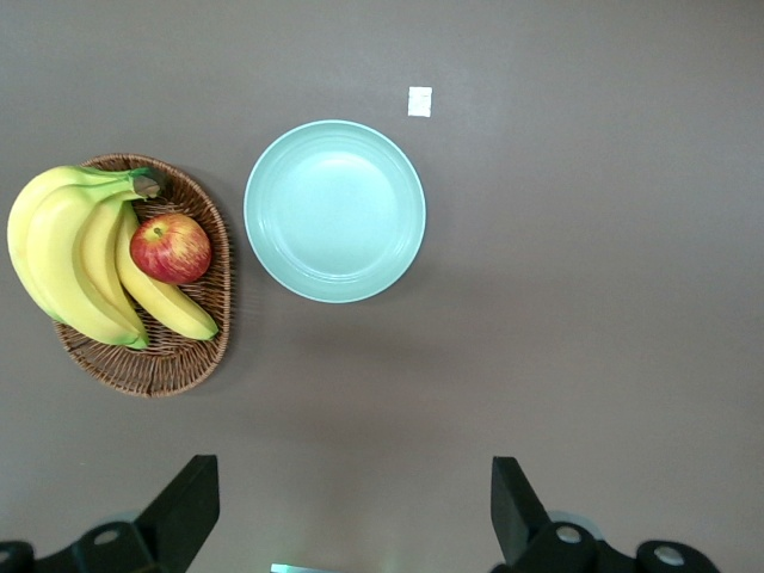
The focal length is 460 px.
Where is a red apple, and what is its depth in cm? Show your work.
Position in the image: (171, 250)
Edge pixels: (170, 214), (170, 283)
Size in the image = 283 − 214 = 69 px
Actual size ≈ 7.1 cm
Depth = focal length × actual size ÷ size in the image = 460 × 7.1 ÷ 69 = 47.3 cm
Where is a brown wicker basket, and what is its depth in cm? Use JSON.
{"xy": [176, 363], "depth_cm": 55.9}
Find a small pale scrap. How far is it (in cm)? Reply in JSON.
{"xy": [420, 96], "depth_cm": 49.4}
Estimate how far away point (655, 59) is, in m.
0.481
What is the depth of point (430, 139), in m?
0.505
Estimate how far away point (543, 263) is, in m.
0.538
